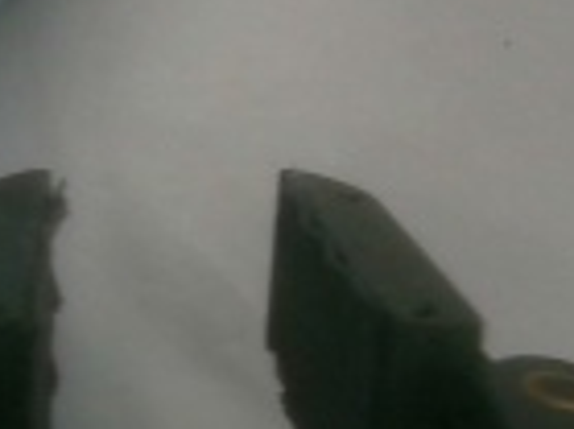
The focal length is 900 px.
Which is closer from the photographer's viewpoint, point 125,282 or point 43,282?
point 43,282

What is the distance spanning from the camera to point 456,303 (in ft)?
0.258

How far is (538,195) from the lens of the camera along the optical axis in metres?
0.152

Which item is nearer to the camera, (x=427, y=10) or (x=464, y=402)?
(x=464, y=402)

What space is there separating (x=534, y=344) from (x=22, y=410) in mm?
97

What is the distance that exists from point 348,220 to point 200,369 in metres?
0.055

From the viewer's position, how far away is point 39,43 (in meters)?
0.139

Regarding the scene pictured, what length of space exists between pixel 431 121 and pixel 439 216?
15 millimetres

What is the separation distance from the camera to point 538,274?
150 mm

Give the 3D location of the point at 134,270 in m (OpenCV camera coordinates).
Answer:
(-0.024, 0.009, 0.138)

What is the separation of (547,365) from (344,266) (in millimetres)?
18

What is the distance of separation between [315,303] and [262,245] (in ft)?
0.178

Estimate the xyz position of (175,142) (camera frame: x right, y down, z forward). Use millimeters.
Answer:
(-18, -11, 141)

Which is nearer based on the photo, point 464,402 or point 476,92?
point 464,402

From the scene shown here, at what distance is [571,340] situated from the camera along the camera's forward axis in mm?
149

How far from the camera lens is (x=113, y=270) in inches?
5.40

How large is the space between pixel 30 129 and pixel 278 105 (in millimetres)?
39

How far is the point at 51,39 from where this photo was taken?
0.139 meters

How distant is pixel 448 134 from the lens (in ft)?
0.491

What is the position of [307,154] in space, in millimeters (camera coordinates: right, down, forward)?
(3, -9, 145)

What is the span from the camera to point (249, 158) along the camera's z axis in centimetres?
14.3
